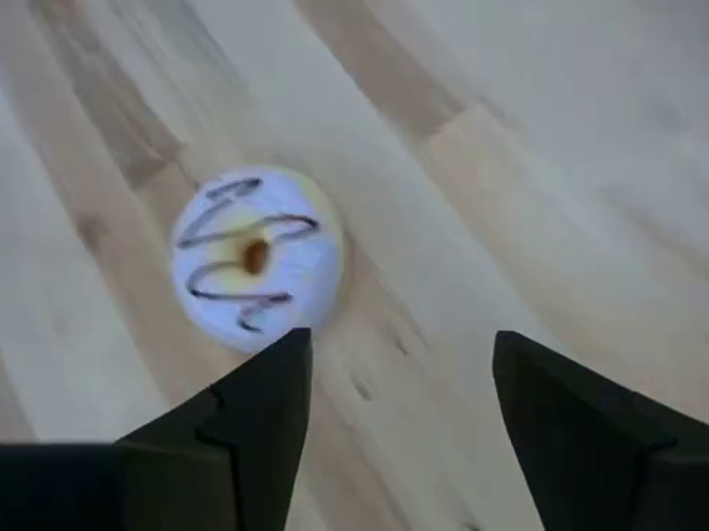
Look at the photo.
1. At what distance from the camera does the point at (593, 115) appear? Measure in centimeters. Number only.
19.5
2. At what distance from the camera does the point at (8, 117) appear? Measure in centimeters. Number only.
30.6
3. At what distance from the camera does the point at (138, 177) appear? Measure in centimeters. Number only.
26.8
4. At what distance from the camera does the point at (635, 219) appear? Measure in centimeters. Number only.
18.7
5. At what distance from the camera does the point at (467, 199) appear? Measure in centimeters. Number only.
20.9
